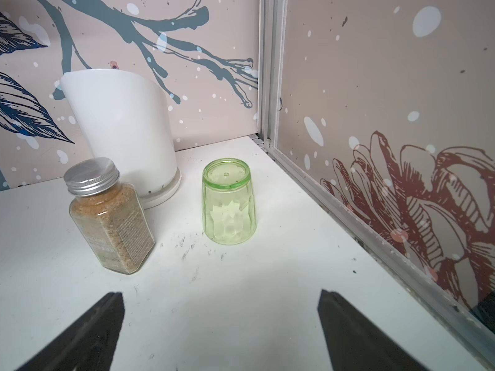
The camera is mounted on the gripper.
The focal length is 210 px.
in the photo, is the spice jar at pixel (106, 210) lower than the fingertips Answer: No.
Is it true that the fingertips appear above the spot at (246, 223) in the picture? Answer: No.
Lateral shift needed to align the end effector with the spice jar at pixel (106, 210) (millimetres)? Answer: Should be 103 millimetres to the left.
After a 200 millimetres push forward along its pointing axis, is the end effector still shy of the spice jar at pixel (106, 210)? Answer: No
